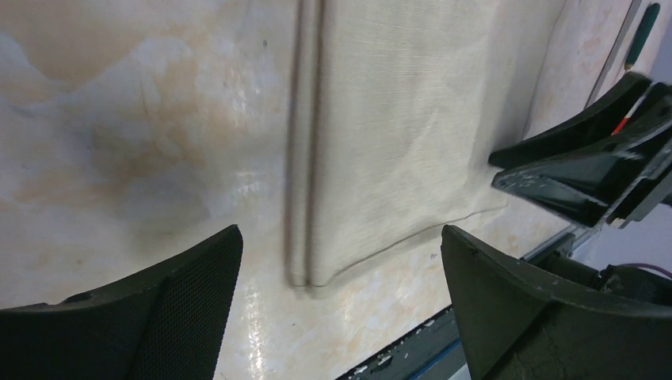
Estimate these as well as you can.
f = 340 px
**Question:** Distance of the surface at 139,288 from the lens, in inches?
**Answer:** Around 3.2 in.

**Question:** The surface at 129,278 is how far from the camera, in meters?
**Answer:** Around 0.089 m.

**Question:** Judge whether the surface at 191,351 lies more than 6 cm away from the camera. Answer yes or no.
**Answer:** Yes.

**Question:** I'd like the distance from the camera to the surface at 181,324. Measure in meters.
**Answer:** Around 0.092 m.

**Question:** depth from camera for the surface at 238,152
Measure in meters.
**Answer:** Around 0.157 m.

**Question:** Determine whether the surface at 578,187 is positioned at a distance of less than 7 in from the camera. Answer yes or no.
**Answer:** No.

